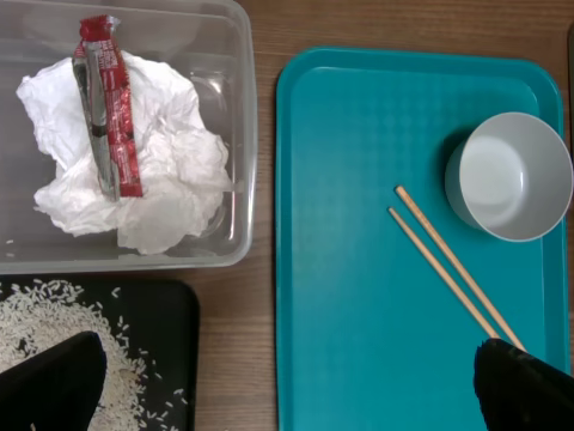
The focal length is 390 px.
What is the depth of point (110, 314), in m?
0.343
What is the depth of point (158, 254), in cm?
32.8
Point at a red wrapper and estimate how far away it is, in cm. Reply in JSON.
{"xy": [97, 43], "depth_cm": 24.8}
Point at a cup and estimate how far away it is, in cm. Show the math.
Location: (510, 180)
Edge pixels: (469, 223), (558, 135)
Size in pixels = sqrt((558 - 469)^2 + (223 - 135)^2) = 125 px
True size ≈ 12.1 cm
Depth = focal length * true size / size in pixels = 390 * 12.1 / 125 = 37.8 cm
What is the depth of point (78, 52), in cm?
25.2
